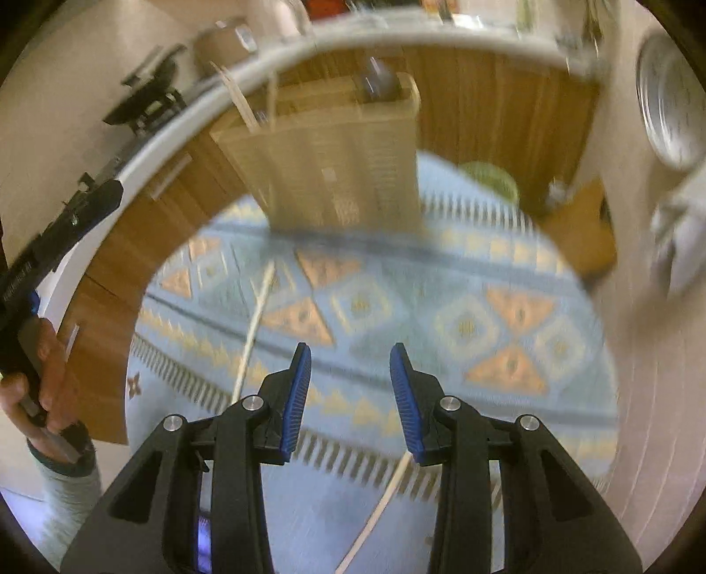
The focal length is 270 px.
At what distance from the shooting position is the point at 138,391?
10.32 inches

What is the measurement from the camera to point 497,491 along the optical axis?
154 mm

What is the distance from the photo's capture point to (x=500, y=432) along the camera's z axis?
0.065m

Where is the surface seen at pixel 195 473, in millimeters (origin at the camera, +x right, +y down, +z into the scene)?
(-47, 56, 57)

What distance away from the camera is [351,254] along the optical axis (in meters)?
0.287

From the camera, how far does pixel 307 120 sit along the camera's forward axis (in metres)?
0.179

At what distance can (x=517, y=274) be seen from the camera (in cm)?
23.8

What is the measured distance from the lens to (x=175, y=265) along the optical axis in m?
0.343

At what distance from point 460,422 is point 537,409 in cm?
18.3

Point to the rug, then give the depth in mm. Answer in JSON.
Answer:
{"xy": [441, 309], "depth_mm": 240}

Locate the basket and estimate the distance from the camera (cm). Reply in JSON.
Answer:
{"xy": [336, 168], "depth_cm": 22.3}

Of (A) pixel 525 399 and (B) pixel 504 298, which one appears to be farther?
(B) pixel 504 298

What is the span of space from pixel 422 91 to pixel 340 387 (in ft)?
3.307

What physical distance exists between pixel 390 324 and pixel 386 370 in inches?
1.68

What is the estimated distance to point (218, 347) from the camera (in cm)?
26.8

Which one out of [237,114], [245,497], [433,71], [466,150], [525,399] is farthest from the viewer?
[466,150]

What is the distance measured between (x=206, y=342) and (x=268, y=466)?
0.153 meters

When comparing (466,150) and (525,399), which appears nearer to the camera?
(525,399)

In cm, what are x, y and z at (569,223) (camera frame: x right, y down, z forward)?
(67.8, -20.0, 62.9)
